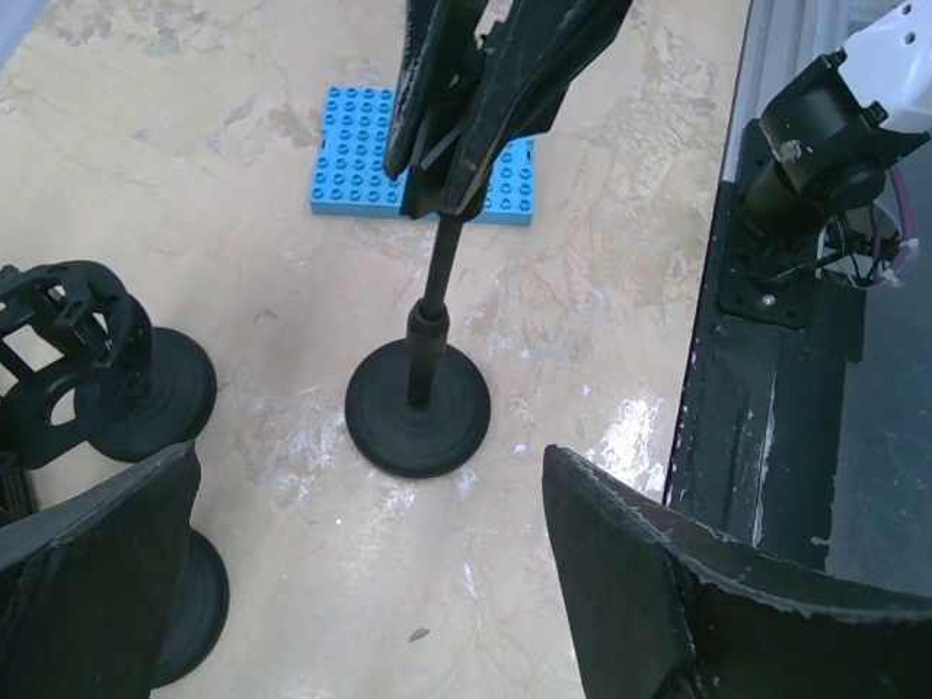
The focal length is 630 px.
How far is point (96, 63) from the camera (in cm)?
62.9
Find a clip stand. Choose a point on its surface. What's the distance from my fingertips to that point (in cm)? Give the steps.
Where the fingertips would meet: at (369, 457), depth ≈ 14.8 cm
Clip stand: at (133, 370), depth ≈ 29.8 cm
Ahead = object depth − fingertip depth = 29.8 − 14.8 = 15.0 cm
Right of the fingertips ≈ -12.1 cm
Down from the fingertips ≈ -1.7 cm
Distance = √(ahead² + right² + down²) = √(15.0² + (-12.1)² + (-1.7)²) = 19.3 cm
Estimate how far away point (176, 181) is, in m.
0.57
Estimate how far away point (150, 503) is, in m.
0.12
